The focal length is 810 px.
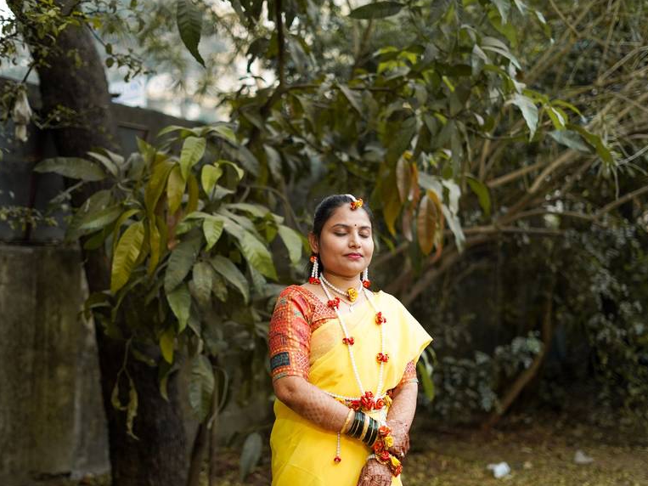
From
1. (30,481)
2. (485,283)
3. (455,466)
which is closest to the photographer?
(30,481)

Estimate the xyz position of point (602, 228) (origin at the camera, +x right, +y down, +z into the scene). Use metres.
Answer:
(1.58, -0.08, 4.60)

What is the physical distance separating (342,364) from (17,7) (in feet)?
4.81

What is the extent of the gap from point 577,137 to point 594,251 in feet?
5.77

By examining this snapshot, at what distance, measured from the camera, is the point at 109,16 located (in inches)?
108

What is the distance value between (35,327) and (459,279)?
275cm

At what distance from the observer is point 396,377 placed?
6.85 feet

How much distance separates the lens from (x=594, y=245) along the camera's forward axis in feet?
15.1

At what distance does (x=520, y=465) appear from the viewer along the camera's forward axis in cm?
436

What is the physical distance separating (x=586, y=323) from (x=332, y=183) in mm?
2021

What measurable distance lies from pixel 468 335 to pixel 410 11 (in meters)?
2.70

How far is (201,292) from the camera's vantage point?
253cm

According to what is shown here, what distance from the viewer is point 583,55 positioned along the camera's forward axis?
4102 mm

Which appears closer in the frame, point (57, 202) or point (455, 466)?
point (57, 202)

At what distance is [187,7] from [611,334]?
10.5ft

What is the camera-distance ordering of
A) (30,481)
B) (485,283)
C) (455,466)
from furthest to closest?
(485,283)
(455,466)
(30,481)

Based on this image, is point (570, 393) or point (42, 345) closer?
point (42, 345)

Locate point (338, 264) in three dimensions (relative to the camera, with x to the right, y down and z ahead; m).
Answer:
(0.04, 0.06, 2.07)

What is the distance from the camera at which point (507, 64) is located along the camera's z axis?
303 centimetres

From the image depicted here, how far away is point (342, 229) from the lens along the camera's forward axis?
2.08 meters

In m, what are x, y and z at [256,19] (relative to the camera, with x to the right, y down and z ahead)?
(-0.25, -0.82, 2.98)

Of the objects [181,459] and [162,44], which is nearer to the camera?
[181,459]

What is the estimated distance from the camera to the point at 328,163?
3752 mm
